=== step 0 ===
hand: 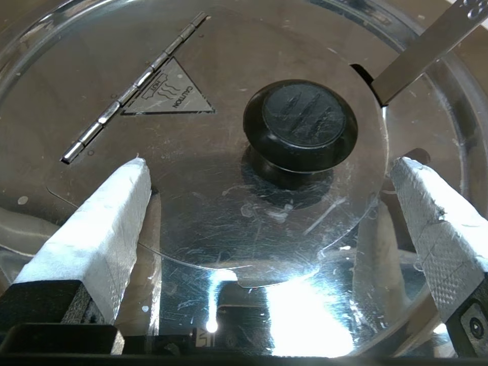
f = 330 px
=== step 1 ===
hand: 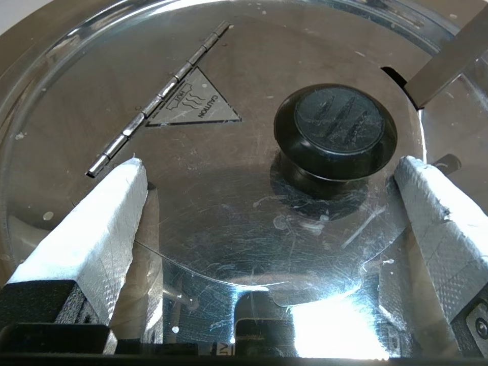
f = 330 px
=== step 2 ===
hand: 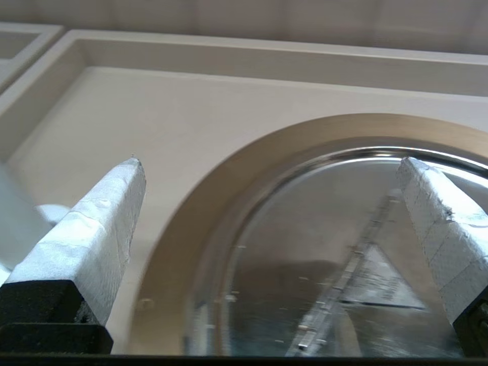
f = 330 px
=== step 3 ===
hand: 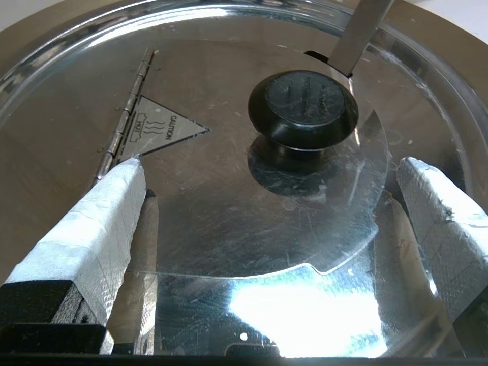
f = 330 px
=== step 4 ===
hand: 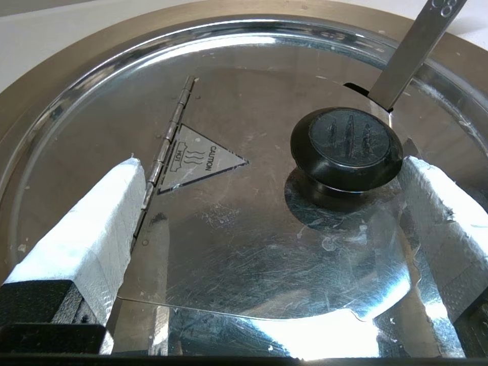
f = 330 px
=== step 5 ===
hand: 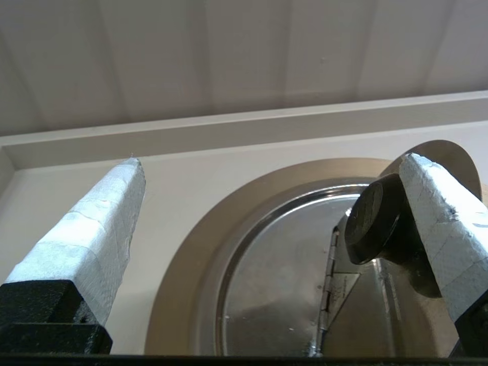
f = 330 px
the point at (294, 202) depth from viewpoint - 19.6 cm
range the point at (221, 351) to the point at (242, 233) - 6.0 cm
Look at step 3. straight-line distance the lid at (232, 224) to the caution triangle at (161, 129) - 6.0 cm
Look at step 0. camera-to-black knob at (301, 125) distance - 12.3 cm
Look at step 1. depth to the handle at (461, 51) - 14.0 cm
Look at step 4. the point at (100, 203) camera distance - 10.0 cm
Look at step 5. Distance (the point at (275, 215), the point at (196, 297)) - 6.4 cm
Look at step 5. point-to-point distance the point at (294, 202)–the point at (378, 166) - 6.6 cm
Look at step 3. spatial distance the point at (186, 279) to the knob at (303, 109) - 7.7 cm
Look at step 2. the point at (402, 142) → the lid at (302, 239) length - 10.6 cm
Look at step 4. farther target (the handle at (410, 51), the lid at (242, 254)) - the handle
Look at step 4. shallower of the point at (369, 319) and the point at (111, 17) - the point at (369, 319)
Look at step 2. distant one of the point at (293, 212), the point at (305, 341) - the point at (293, 212)
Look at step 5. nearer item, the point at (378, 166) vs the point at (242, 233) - the point at (242, 233)
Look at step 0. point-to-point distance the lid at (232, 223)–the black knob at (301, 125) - 4.5 cm
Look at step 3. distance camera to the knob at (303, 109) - 12.8 cm
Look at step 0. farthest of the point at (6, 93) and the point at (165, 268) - the point at (6, 93)
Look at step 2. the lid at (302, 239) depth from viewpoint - 19.4 cm
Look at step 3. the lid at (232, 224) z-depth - 12.6 cm
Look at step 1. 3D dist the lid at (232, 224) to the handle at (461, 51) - 12.1 cm
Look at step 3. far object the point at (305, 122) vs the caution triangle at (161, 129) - the caution triangle at (161, 129)
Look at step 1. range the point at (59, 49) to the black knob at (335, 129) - 15.1 cm
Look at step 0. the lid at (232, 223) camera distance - 12.8 cm
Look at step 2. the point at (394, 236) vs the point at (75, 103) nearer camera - the point at (394, 236)
